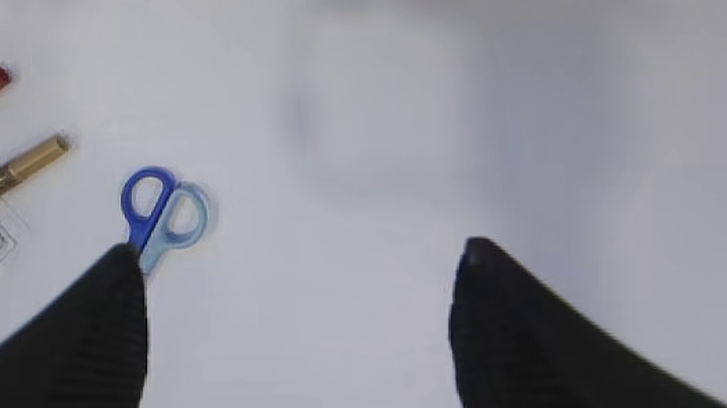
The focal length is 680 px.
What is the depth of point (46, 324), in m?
0.090
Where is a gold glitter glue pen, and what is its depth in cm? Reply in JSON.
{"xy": [35, 160], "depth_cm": 38.9}
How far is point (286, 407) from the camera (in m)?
0.373
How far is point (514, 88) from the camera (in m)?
0.352
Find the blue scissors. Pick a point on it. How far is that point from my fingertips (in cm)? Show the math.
Where the fingertips would meet: pixel (294, 259), depth ≈ 12.1 cm
Blue scissors: pixel (151, 233), depth ≈ 38.1 cm
Forward = object depth − fingertip depth = 38.1 − 12.1 = 26.0 cm
Right of the fingertips ≈ -8.2 cm
Down from the fingertips ≈ 4.0 cm
Distance = √(forward² + right² + down²) = √(26.0² + (-8.2)² + 4.0²) = 27.6 cm
